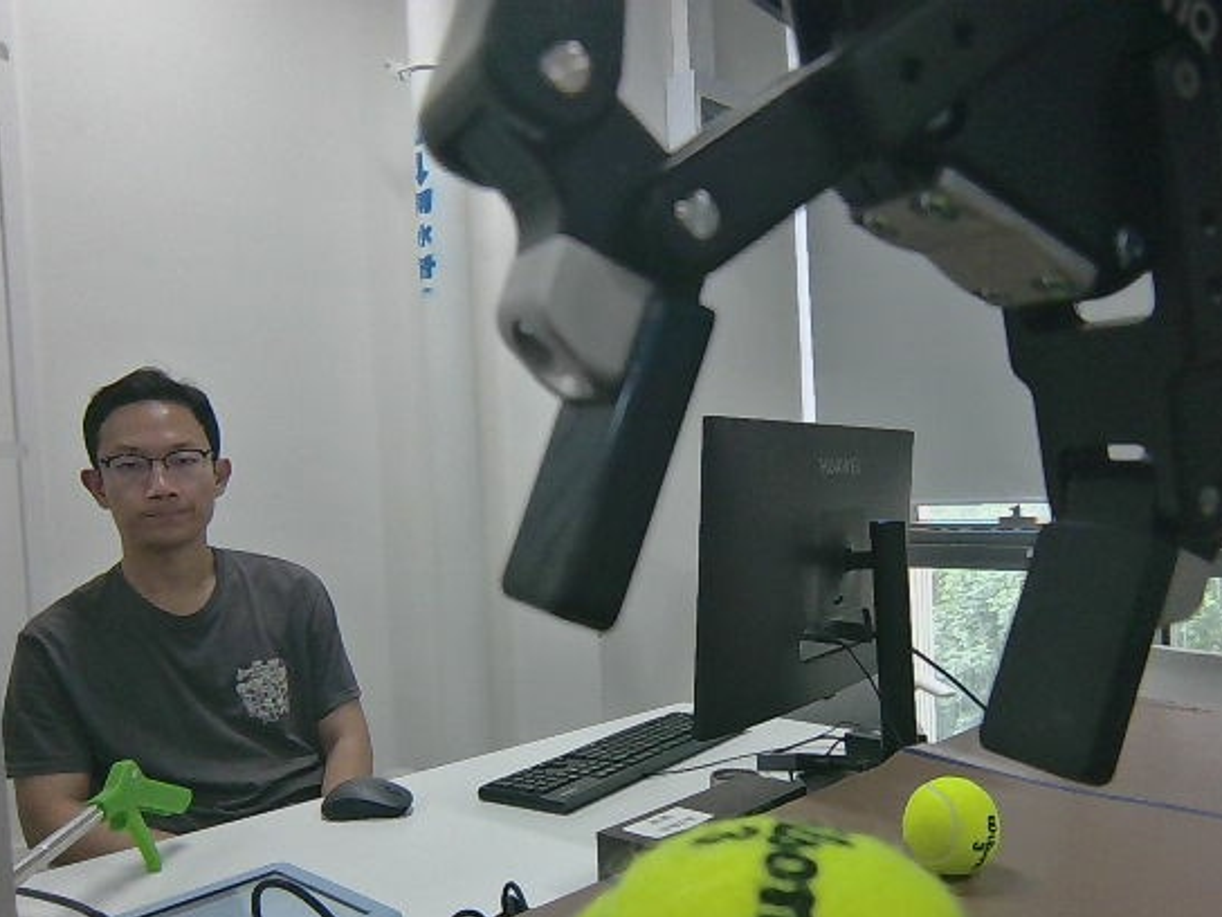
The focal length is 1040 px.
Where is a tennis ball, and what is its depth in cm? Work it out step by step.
Pixel: (951, 814)
Opposite edges: (951, 776), (951, 873)
Span in the image = 873 - 776 = 97 px
Real span ≈ 6.6 cm
Distance from the camera = focal length × real span / span in the image = 1040 × 6.6 / 97 = 70.8 cm
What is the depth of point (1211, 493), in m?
0.16
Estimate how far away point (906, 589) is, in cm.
116.9
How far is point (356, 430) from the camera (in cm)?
258.8
